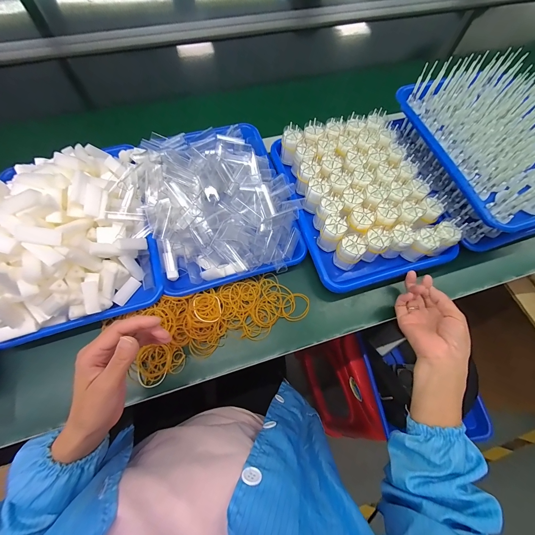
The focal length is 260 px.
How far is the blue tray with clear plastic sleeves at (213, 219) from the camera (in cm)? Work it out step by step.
Edge pixels: (205, 130), (242, 279)
True span ≈ 27.0 cm
Span in the image = √((242 - 205)² + (279 - 130)²) = 154 px
Depth = focal length × true span / span in the image = 260 × 27.0 / 154 = 45.6 cm
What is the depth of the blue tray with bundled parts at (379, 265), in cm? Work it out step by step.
Edge pixels: (270, 147), (456, 258)
True span ≈ 39.1 cm
Span in the image = √((456 - 270)² + (258 - 147)²) = 217 px
Depth = focal length × true span / span in the image = 260 × 39.1 / 217 = 46.8 cm
